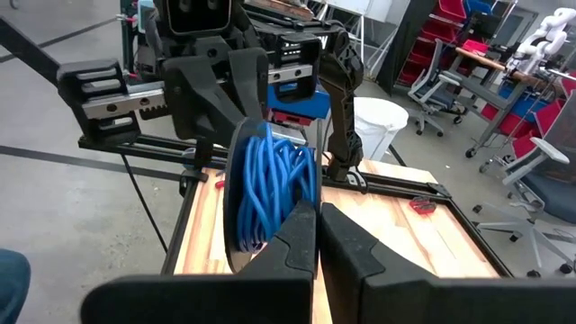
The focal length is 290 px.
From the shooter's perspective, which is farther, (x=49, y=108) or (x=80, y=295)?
(x=49, y=108)

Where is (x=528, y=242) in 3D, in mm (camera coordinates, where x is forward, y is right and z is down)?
(2171, 1805, 593)

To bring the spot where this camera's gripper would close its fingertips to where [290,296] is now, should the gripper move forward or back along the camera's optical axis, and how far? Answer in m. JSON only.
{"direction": "back", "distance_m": 0.074}

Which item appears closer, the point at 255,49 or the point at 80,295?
the point at 255,49

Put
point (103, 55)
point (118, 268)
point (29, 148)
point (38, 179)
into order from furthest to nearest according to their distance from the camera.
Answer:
point (103, 55)
point (29, 148)
point (38, 179)
point (118, 268)

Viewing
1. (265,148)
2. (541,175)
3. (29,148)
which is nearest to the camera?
(265,148)

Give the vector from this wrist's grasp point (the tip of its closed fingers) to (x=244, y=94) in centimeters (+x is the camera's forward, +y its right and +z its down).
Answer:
(7.0, -3.8, -6.1)

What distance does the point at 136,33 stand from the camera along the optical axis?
2211mm

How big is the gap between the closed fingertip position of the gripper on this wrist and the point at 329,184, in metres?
0.699

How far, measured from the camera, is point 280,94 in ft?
0.838

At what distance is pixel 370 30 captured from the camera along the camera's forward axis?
5046 millimetres

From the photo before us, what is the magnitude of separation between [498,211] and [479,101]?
1862 millimetres

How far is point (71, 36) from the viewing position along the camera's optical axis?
3179 mm

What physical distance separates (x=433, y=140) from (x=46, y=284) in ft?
11.917

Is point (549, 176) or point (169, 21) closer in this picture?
point (169, 21)

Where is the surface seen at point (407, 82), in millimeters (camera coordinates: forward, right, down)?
(4718, 1919, -1326)

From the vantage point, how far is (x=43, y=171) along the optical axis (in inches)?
62.23

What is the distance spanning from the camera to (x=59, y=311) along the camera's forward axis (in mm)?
1064

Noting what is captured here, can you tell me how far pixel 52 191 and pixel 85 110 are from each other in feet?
5.628

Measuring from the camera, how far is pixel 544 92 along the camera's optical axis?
112.05 inches

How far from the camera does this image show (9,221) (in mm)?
1302

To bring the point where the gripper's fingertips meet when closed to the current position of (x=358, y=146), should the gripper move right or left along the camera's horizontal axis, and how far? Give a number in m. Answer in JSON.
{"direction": "right", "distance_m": 0.168}

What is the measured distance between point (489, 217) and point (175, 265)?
261.2 centimetres

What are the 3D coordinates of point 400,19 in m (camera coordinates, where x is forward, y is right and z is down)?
(4.711, 1.820, -2.356)

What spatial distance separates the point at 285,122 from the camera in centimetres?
229.6

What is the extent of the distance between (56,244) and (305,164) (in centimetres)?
159.0

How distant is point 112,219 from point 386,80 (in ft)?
14.326
